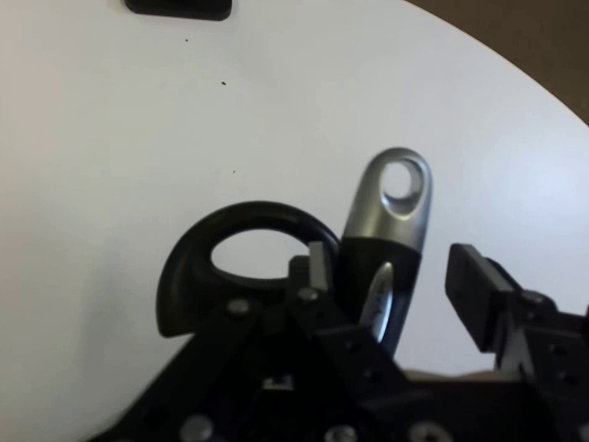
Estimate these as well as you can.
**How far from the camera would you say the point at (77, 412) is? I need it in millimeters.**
254 mm.

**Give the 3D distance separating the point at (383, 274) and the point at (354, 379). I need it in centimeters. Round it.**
6 cm.

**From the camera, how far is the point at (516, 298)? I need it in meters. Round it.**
0.13 m.

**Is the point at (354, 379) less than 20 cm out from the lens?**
Yes.

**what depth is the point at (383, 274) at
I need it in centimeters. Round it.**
15 cm.

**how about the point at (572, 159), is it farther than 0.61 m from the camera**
No.

